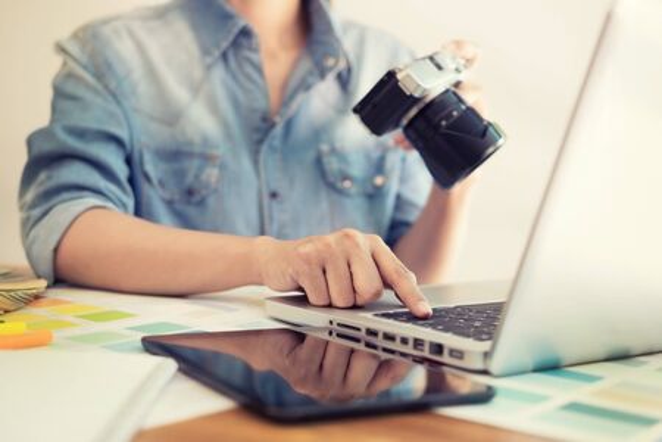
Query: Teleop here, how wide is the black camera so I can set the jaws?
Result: 12.9cm
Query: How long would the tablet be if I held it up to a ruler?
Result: 24.3cm
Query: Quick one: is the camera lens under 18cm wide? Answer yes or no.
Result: Yes
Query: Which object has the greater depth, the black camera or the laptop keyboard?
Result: The black camera
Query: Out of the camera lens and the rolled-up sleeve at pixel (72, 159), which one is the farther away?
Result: The rolled-up sleeve
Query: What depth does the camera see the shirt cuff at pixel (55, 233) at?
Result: 127.9cm
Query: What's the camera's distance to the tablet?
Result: 80.1cm
